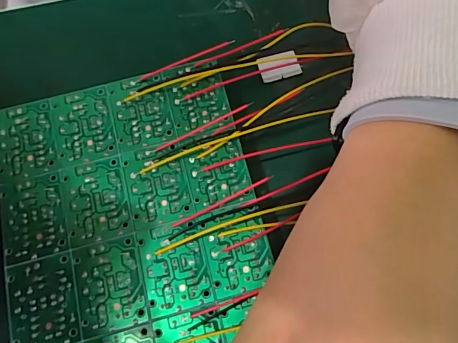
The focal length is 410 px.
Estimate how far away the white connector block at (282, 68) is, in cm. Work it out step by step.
Edges: (259, 73), (299, 62)
True size ≈ 2.1 cm
Size in the image = √((299 − 259)² + (73 − 62)²) = 41 px
Distance = focal length × true size ÷ size in the image = 410 × 2.1 ÷ 41 = 21.0 cm
